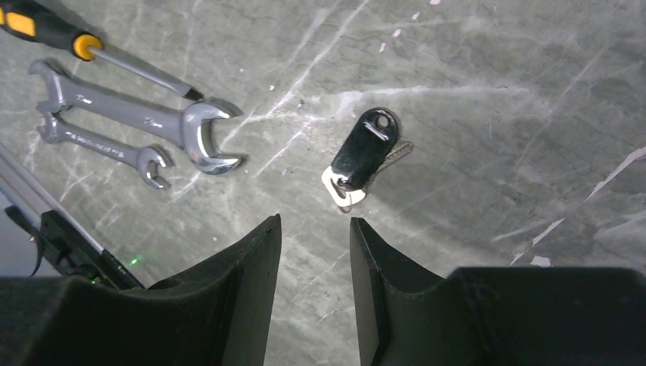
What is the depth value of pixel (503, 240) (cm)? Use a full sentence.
The distance from the camera to pixel (503, 240) is 15.8 cm.
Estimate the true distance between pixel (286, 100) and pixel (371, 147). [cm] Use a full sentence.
A string stretched from pixel (286, 100) to pixel (371, 147) would measure 5.7 cm.
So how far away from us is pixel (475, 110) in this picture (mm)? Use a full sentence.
The camera is separated from pixel (475, 110) by 147 mm.
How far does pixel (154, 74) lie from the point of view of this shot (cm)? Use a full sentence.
Looking through the camera, pixel (154, 74) is about 21.7 cm away.
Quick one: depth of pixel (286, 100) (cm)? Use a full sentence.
In this image, the depth of pixel (286, 100) is roughly 18.8 cm.
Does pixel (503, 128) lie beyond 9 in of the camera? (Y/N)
N
